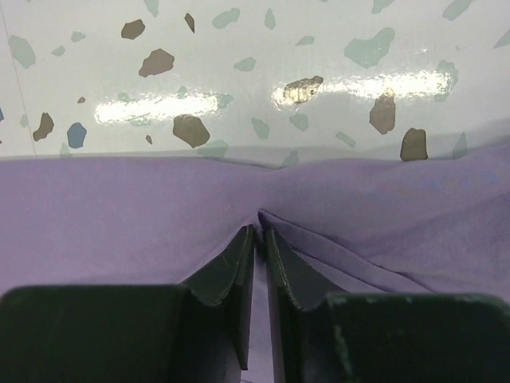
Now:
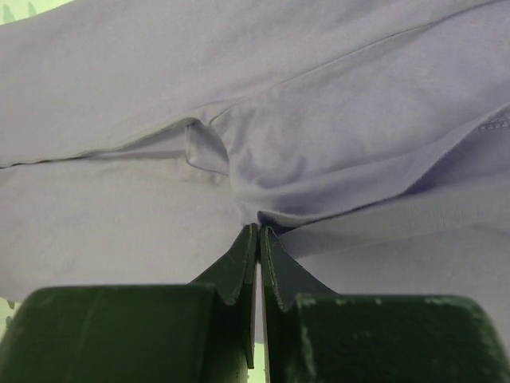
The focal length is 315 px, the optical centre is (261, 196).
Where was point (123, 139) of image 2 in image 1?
hidden
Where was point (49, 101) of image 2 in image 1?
out of view
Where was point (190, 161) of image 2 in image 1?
hidden
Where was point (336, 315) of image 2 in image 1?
on the gripper
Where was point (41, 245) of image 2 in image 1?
out of view
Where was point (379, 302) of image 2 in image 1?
on the gripper
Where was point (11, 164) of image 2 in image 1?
out of view
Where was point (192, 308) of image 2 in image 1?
on the gripper
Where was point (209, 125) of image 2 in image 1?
hidden
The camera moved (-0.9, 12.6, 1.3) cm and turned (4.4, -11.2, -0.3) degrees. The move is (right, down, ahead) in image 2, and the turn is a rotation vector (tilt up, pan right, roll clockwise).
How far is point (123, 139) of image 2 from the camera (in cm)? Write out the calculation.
Match in image 1: hidden, so can't triangulate
Estimated depth ≈ 21.5 cm
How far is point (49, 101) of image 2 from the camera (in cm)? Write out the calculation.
Match in image 1: out of view, so can't triangulate
Estimated depth ≈ 23.9 cm
